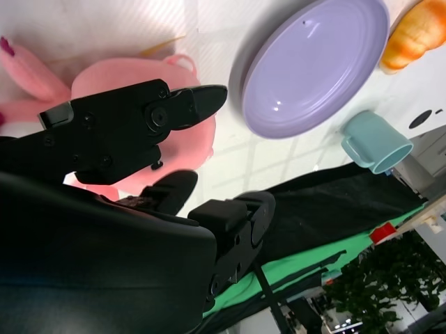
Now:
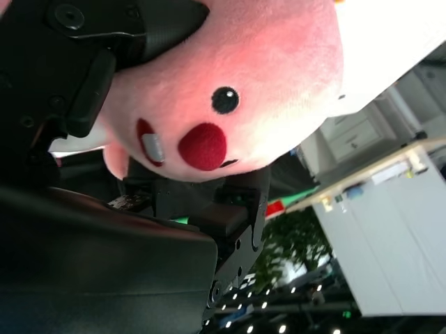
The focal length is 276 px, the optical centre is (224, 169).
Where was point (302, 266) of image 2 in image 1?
[419, 304]
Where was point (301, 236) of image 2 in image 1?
[407, 268]
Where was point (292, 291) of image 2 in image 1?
out of view
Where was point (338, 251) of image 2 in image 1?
out of view
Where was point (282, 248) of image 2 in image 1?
[387, 285]
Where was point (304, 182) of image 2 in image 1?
[411, 200]
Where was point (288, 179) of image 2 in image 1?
[392, 199]
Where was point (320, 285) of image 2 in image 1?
out of view
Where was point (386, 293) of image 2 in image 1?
out of view
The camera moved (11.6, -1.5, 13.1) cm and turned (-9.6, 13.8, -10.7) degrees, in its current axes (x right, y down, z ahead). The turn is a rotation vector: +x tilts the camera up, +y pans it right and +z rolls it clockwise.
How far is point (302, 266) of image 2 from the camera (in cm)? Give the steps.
Same point in image 1: (419, 304)
Lens distortion: small
Without the rotation = (419, 304) rotated by (9.6, -13.8, 10.7) degrees = (305, 261)
Disparity in y = 261 − 266 = -5 px, too small to triangulate
Depth by eye ≈ 486.6 cm
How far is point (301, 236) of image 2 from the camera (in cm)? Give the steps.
Same point in image 1: (407, 268)
Lens distortion: small
Without the rotation = (407, 268) rotated by (9.6, -13.8, 10.7) degrees = (304, 232)
Disparity in y = 232 − 236 = -4 px, too small to triangulate
Depth by eye ≈ 486.2 cm
